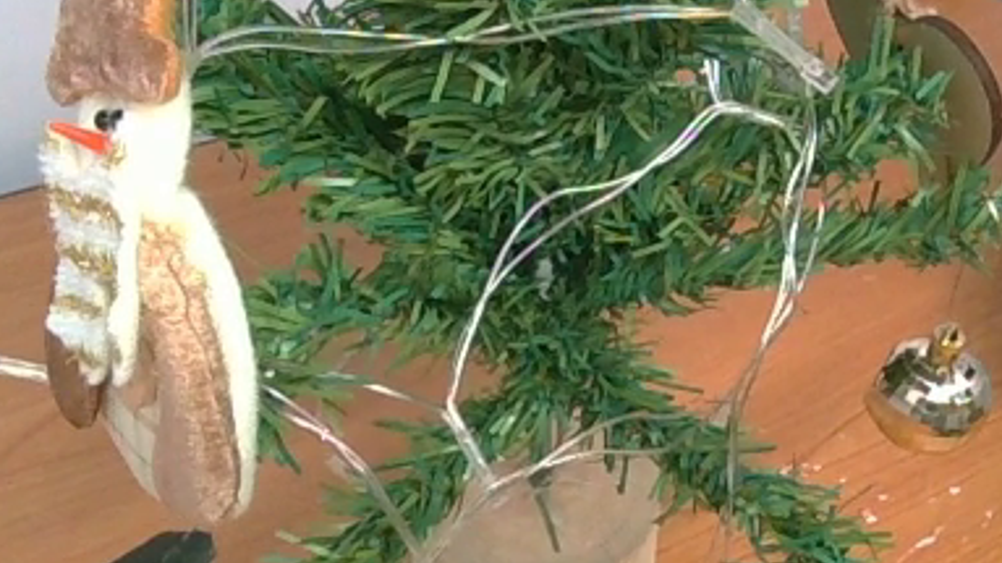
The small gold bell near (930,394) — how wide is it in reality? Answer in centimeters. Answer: ~3.8 cm
